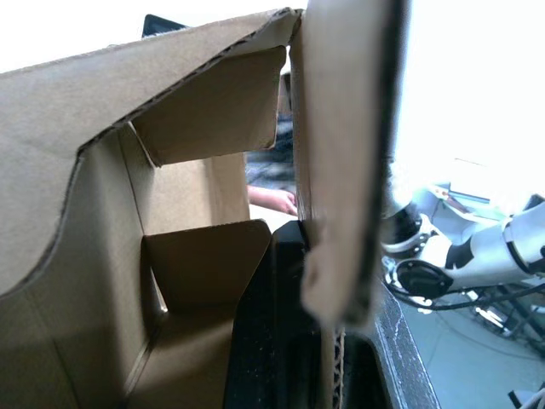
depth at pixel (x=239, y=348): 0.061 m.
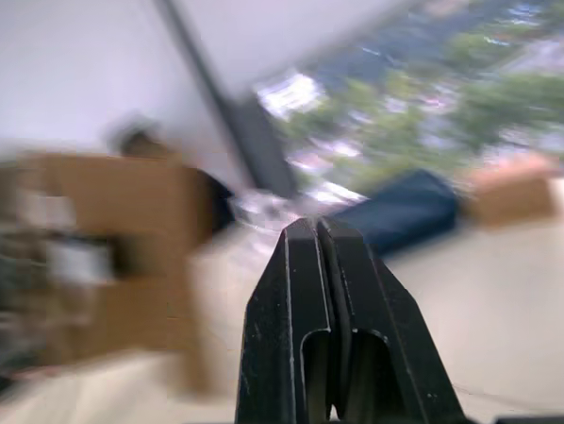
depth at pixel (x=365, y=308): 0.064 m.
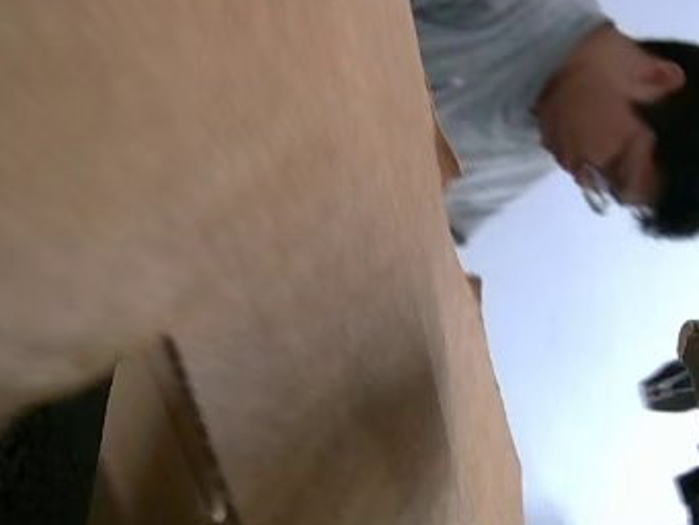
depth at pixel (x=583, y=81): 0.913 m.
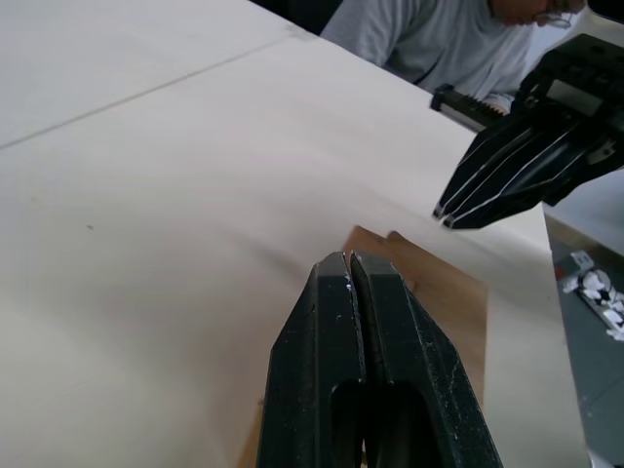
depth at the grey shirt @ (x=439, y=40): 0.872 m.
